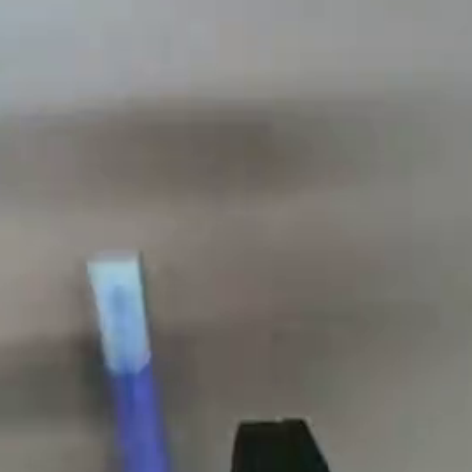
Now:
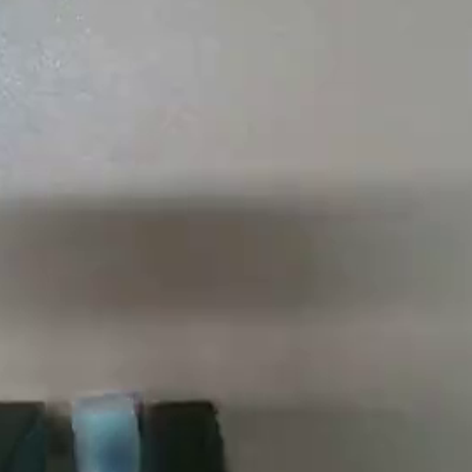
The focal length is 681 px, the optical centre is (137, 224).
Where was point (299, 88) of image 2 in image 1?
[266, 15]
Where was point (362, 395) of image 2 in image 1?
[313, 256]
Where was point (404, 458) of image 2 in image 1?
[345, 303]
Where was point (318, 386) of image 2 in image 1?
[280, 249]
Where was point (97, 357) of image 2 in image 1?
[110, 228]
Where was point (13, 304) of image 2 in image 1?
[44, 188]
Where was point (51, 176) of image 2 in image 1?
[72, 88]
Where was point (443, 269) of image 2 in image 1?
[378, 158]
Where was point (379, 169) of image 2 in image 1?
[330, 79]
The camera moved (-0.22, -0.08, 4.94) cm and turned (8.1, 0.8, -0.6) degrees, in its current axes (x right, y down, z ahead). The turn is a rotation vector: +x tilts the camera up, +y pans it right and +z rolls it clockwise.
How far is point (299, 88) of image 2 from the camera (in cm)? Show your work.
Match in image 1: (266, 15)
Lens distortion: small
Without the rotation = (266, 15) rotated by (-8.1, -0.8, 0.6) degrees = (254, 118)
Shift in x = 254 - 299 = -45 px
Pixels from centre = 254 - 137 = 117 px
Depth = (focal length × move right - pixels from centre × move ahead) / shift = (681 × (-0.22) - 117 × 4.94) / (-45) = (-149.82 - 577.98) / (-45) = -727.8 / (-45) = 16.2 cm
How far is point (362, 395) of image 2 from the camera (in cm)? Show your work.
Match in image 1: (313, 256)
Lens distortion: small
Without the rotation = (313, 256) rotated by (-8.1, -0.8, 0.6) degrees = (305, 355)
Shift in x = 305 - 362 = -57 px
Pixels from centre = 305 - 137 = 168 px
Depth = (focal length × move right - pixels from centre × move ahead) / shift = (681 × (-0.22) - 168 × 4.94) / (-57) = (-149.82 - 829.92) / (-57) = -979.74 / (-57) = 17.2 cm
